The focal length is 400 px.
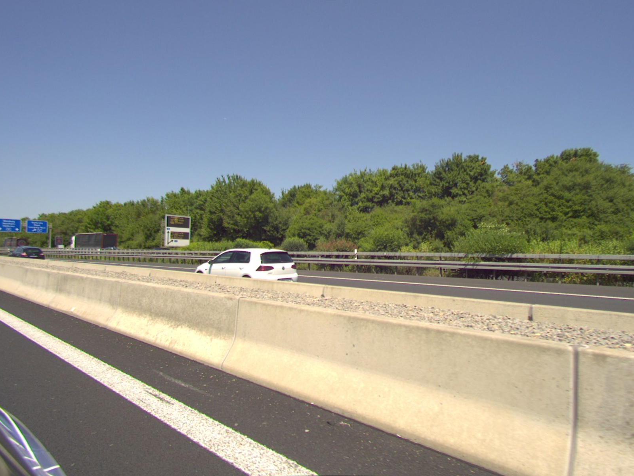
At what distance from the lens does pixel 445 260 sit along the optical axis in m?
19.5

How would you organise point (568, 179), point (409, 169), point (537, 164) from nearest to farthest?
1. point (568, 179)
2. point (537, 164)
3. point (409, 169)

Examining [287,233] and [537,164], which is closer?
[537,164]

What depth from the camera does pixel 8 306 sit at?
984 cm

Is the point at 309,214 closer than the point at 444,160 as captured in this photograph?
No

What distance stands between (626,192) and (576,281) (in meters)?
28.7

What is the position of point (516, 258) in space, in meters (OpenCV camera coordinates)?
(8.91, 0.88, 17.28)

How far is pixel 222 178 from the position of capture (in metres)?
74.2

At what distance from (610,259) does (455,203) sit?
30593mm

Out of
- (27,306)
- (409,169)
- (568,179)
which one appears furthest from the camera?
(409,169)

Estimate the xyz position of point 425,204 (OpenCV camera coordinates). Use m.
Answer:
(13.02, -3.91, 46.83)

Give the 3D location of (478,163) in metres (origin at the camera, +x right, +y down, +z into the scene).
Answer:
(19.47, -8.67, 46.83)

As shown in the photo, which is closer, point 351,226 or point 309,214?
point 351,226

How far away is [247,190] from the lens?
70.8 meters

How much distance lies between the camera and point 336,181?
206ft

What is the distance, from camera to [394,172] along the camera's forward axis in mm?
54966

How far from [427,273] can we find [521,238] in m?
5.35

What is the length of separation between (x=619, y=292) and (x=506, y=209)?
3012 cm

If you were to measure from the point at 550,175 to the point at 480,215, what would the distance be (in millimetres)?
8095

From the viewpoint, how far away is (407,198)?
51776 mm

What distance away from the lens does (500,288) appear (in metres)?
13.9

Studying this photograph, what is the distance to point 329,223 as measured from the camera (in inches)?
2248

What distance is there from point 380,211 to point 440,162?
32.6 ft
